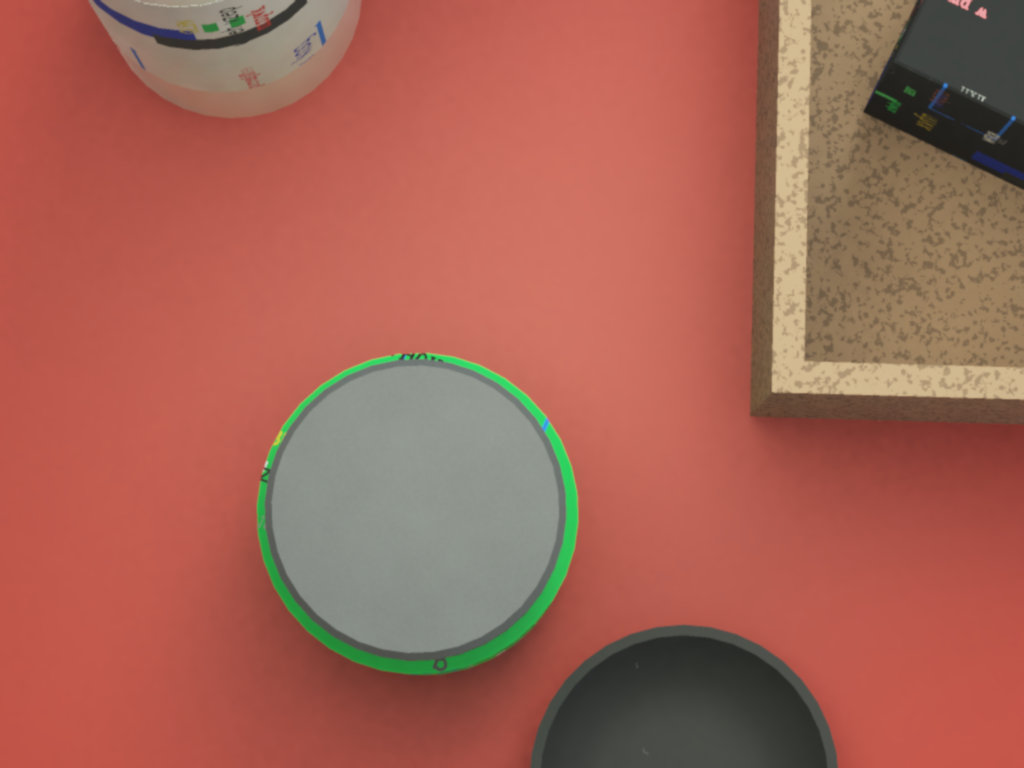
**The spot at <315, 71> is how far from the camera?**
894mm

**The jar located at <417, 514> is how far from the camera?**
806mm

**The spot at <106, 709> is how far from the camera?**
895mm

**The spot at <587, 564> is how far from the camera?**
899mm

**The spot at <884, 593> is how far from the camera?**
899mm

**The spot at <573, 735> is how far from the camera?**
883mm

